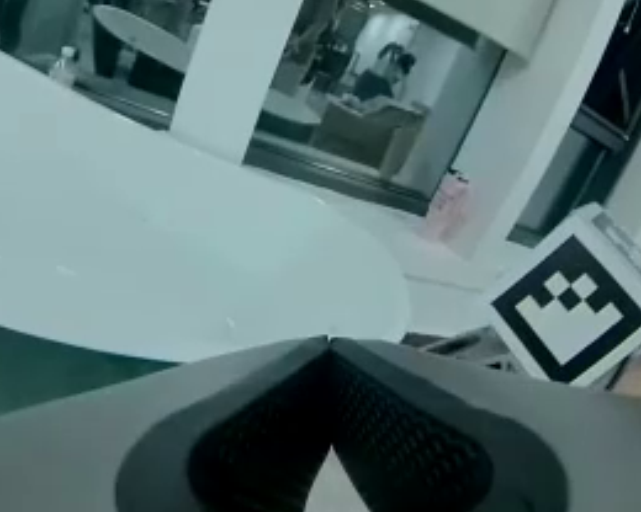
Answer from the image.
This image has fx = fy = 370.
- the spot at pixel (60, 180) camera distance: 0.772 m
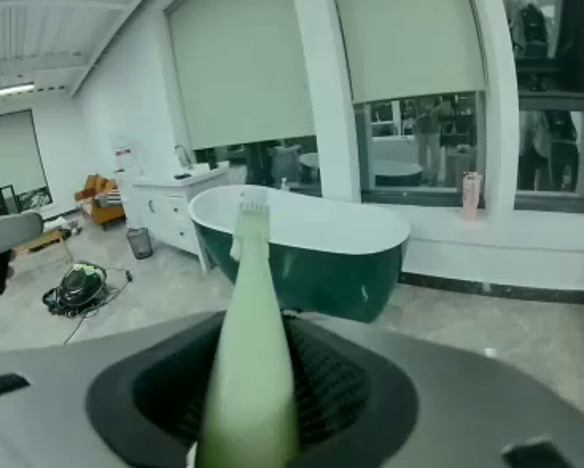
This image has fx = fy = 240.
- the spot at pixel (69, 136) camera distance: 3.609 m
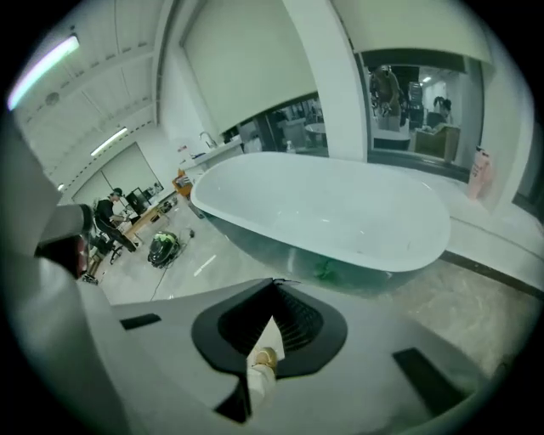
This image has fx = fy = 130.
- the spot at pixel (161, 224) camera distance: 2.369 m
